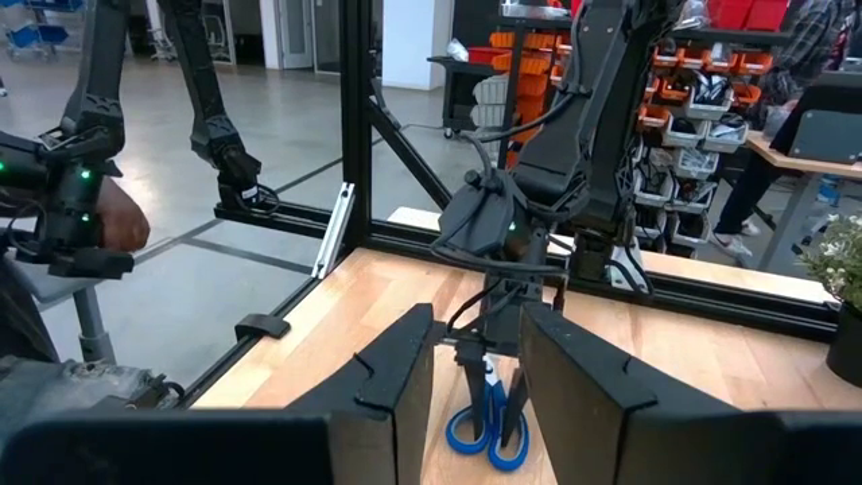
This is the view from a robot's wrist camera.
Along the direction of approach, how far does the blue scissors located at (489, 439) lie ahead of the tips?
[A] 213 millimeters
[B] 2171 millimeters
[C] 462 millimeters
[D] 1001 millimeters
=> A
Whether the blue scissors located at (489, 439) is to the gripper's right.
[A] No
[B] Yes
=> B
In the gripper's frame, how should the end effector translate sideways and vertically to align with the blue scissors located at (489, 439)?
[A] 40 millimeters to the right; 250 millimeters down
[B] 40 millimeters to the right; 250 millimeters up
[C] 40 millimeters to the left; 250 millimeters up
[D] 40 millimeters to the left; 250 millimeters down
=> A
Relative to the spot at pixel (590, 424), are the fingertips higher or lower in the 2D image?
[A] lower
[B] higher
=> B
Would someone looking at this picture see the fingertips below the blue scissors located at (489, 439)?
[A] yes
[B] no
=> B
